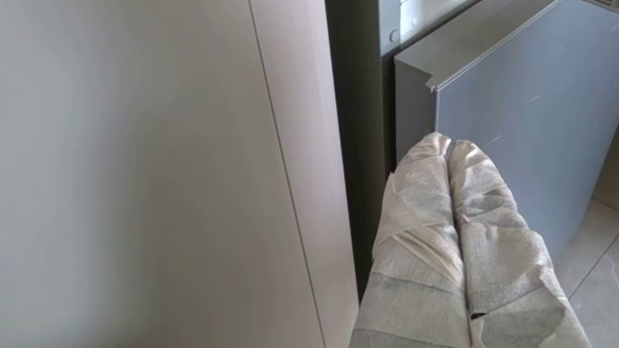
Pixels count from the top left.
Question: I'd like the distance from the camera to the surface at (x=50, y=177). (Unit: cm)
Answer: 31.9

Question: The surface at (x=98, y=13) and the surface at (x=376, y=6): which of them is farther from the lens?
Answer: surface at (x=376, y=6)

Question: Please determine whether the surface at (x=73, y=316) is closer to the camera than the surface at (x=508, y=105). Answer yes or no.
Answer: yes

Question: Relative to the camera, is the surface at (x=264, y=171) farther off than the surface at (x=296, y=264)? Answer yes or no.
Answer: no

